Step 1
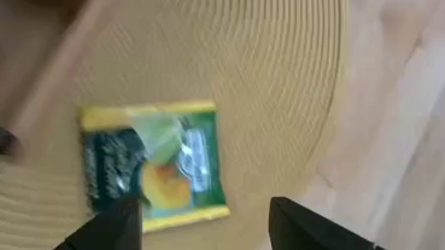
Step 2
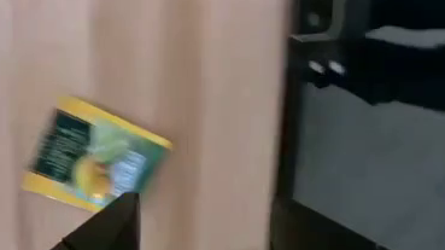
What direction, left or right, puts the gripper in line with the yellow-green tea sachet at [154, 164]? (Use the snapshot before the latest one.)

Left, that's it.

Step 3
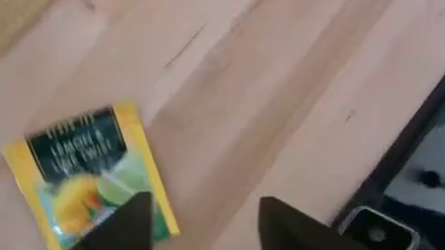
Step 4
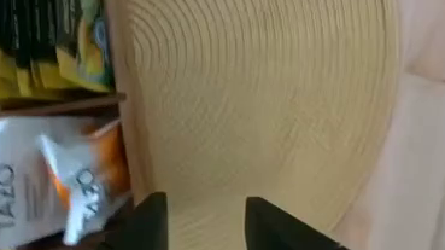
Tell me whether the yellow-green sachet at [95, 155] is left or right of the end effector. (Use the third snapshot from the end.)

My answer: left.

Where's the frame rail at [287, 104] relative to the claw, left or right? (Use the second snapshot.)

Right, judging by the image.

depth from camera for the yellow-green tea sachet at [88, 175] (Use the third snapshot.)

I'd say 19.6 cm.

